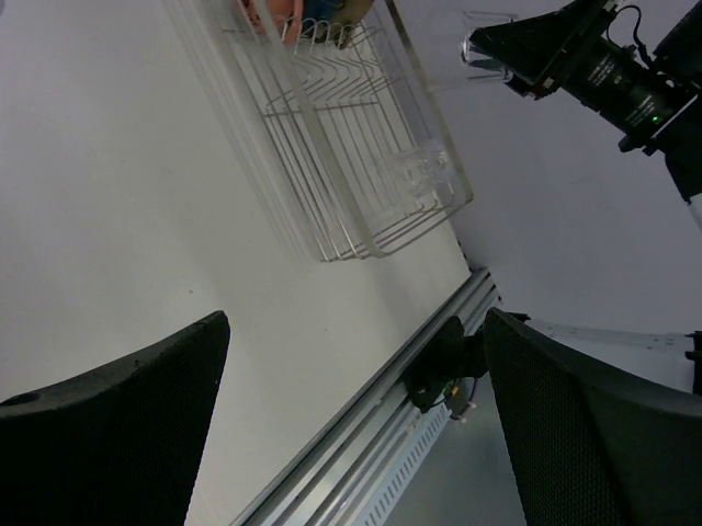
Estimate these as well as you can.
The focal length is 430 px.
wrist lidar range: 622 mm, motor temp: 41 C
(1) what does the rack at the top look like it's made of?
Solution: Metal wire
(2) Give the horizontal offset in the image from the fingertips to the metal rail at 362,438. Use millimetres.
Solution: 8 mm to the right.
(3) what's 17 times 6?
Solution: 17 times 6 is 102.
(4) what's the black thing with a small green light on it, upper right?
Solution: Part of another robot arm, seemingly its gripper
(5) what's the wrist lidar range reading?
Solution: The wrist lidar range reads 622 mm.
(6) How far back from the lens is the metal rail at 362,438? Use millimetres.
Solution: Roughly 536 mm.
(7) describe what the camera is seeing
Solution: A tilted view of a pale tabletop with a wire rack holding some colored items, a second robot arm at the upper right, metal framing along the table edge, and two dark gripper fingers in the foreground.
